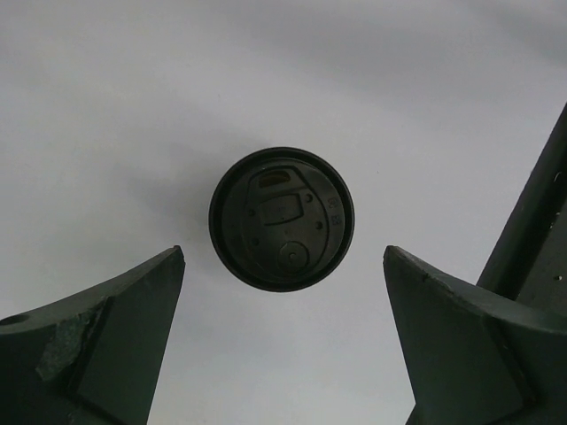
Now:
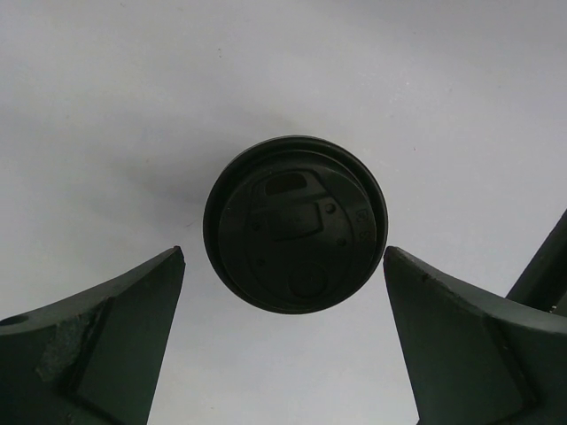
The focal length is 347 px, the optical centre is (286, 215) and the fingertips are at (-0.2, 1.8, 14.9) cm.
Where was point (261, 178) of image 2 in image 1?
[256, 173]
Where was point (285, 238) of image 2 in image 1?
[274, 221]
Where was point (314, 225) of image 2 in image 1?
[296, 211]
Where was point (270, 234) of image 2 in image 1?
[263, 218]
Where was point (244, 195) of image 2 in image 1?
[242, 186]
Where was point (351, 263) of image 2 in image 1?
[326, 242]
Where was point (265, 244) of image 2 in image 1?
[259, 226]
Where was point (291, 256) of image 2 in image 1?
[279, 236]
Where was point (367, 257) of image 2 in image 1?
[339, 236]
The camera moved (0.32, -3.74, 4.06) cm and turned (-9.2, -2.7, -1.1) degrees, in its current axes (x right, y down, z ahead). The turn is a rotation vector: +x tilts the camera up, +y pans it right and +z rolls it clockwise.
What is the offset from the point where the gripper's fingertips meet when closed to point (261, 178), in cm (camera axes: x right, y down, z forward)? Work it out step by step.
Match in image 1: (256, 173)
Lens distortion: small
With the camera's turn undone = (256, 173) rotated by (9.2, 2.7, 1.1) degrees = (273, 115)
Parallax in y = 115 − 178 = -63 px
Pixels from centre = 115 − 215 = -100 px
Depth = (focal length × move down − pixels from centre × move ahead) ÷ parallax = (347 × (-3.74) − (-100) × 4.06) ÷ (-63) = (-1297.78 − (-406)) ÷ (-63) = -891.78 ÷ (-63) = 14.2 cm
Right of the camera = (x − centre x) × depth ÷ focal length = (261 − 286) × 14.2 ÷ 347 = -1.0 cm
Down from the camera = (y − centre y) × depth ÷ focal length = (178 − 215) × 14.2 ÷ 347 = -1.5 cm
From the fingertips = (right, down, depth) − fingertips = (-1.0, -1.5, 14.2) − (-0.2, 1.8, 14.9) = (-0.8, -3.3, -0.7) cm
Between the fingers? no
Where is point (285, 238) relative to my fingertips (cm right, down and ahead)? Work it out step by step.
Match in image 1: (274, 221)
Lens distortion: small
With the camera's turn undone = (274, 221) rotated by (9.2, 2.7, 1.1) degrees = (291, 165)
Parallax in y = 165 − 238 = -73 px
Pixels from centre = 165 − 215 = -50 px
Depth = (focal length × move down − pixels from centre × move ahead) ÷ parallax = (347 × (-3.74) − (-50) × 4.06) ÷ (-73) = (-1297.78 − (-203)) ÷ (-73) = -1094.78 ÷ (-73) = 15.0 cm
Right of the camera = (x − centre x) × depth ÷ focal length = (285 − 286) × 15.0 ÷ 347 = 0.0 cm
Down from the camera = (y − centre y) × depth ÷ focal length = (238 − 215) × 15.0 ÷ 347 = 1.0 cm
From the fingertips = (right, down, depth) − fingertips = (0.0, 1.0, 15.0) − (-0.2, 1.8, 14.9) = (0.2, -0.8, 0.1) cm
Between the fingers? maybe
